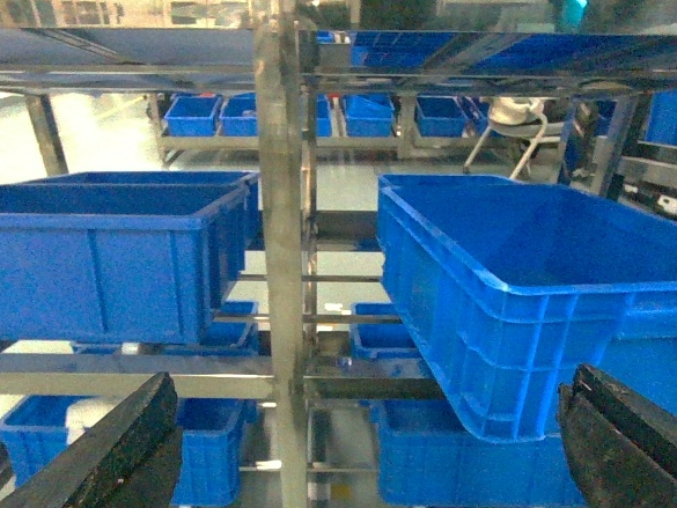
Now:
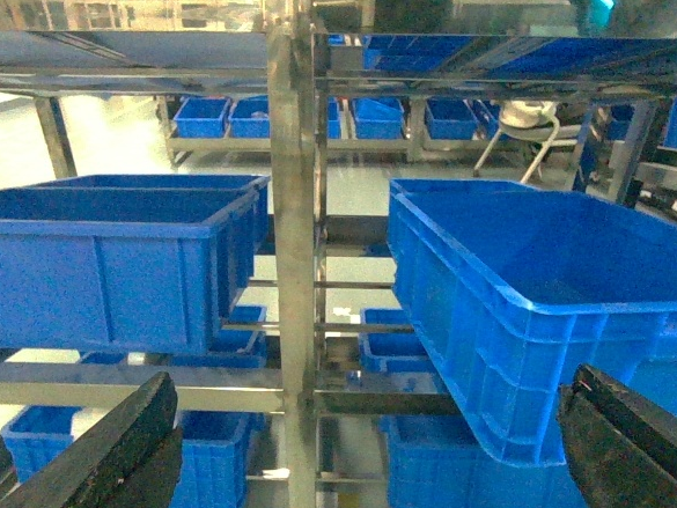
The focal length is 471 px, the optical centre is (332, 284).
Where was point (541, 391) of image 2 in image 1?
[518, 370]
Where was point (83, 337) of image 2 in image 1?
[78, 328]
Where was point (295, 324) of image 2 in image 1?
[285, 312]
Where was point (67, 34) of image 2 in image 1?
[60, 31]
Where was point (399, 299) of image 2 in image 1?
[387, 289]
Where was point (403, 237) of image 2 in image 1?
[390, 229]
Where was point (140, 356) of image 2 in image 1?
[134, 347]
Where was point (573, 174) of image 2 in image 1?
[558, 168]
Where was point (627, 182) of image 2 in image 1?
[609, 176]
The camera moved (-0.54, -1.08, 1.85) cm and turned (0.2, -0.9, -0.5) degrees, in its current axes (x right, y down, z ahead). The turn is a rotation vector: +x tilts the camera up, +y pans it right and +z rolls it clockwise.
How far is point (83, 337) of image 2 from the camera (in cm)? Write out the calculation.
Match in image 1: (78, 328)
Lens distortion: small
Corrected for the turn = (78, 328) rotated by (-0.2, 0.9, 0.5) degrees = (87, 327)
Shift in y = 327 − 337 = -10 px
Pixels from centre = 327 − 284 = 43 px
Depth = (focal length × move down − pixels from centre × move ahead) ÷ shift = (471 × (-1.08) − 43 × 1.85) ÷ (-10) = (-508.68 − 79.55) ÷ (-10) = -588.23 ÷ (-10) = 58.8 cm
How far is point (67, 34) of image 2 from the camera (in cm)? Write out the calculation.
Match in image 1: (60, 31)
Lens distortion: small
Corrected for the turn = (60, 31) rotated by (-0.2, 0.9, 0.5) degrees = (72, 33)
Shift in x = 72 − 67 = 5 px, too small to triangulate
Depth by eye ≈ 41.6 cm
